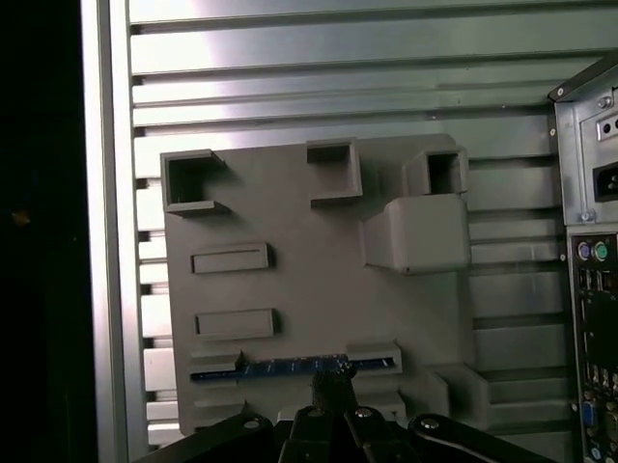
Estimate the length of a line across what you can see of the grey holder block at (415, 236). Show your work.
Real size ~ 2.8 cm
Edges: (412, 196), (419, 273)
Size in the image = sqrt((419 - 412)**2 + (273 - 196)**2) = 77 px
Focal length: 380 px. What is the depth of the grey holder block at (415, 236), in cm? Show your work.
Depth = focal length * real size / size in the image = 380 * 2.8 / 77 = 13.8 cm
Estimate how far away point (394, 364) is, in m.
0.252
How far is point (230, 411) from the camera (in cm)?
26.4
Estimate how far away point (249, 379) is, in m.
0.275
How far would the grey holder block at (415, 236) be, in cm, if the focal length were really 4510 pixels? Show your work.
Depth = focal length * real size / size in the image = 4510 * 2.8 / 77 = 164.0 cm
